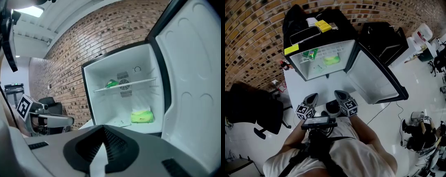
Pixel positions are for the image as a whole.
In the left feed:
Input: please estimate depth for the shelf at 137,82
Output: 31.1 centimetres
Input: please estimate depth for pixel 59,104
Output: 86.3 centimetres
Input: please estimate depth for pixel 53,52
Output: 99.3 centimetres
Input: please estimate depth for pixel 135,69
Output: 44.9 centimetres
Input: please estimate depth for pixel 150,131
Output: 24.6 centimetres
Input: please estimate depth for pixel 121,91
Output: 49.7 centimetres
